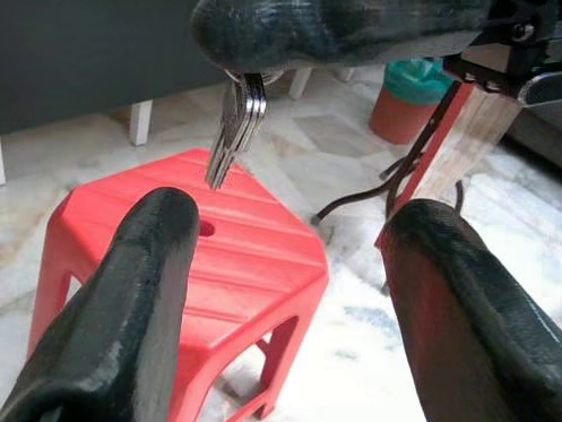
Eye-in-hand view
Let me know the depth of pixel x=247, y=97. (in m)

It's roughly 0.104 m from the lens.

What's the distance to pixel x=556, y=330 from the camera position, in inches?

Depth: 2.5 in.

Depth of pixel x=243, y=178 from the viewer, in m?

It's about 0.642 m away.

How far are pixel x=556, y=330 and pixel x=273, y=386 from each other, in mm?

Around 744 mm.

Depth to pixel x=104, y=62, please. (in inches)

About 36.3 in.

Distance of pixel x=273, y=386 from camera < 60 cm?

No

